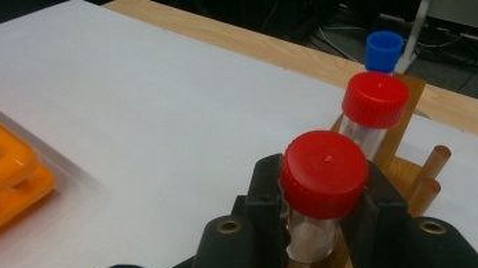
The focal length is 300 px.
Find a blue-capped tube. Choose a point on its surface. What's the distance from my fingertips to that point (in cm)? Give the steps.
Where the fingertips would meet: pixel (306, 181), depth ≈ 11.2 cm
Blue-capped tube: pixel (383, 51), depth ≈ 13.7 cm
Ahead = object depth - fingertip depth = 13.7 - 11.2 = 2.5 cm
Right of the fingertips ≈ 3.7 cm
Down from the fingertips ≈ -5.8 cm
Total distance = √(ahead² + right² + down²) = √(2.5² + 3.7² + (-5.8)²) = 7.3 cm
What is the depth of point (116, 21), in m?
0.437
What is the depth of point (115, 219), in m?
0.216
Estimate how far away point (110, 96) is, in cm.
31.3
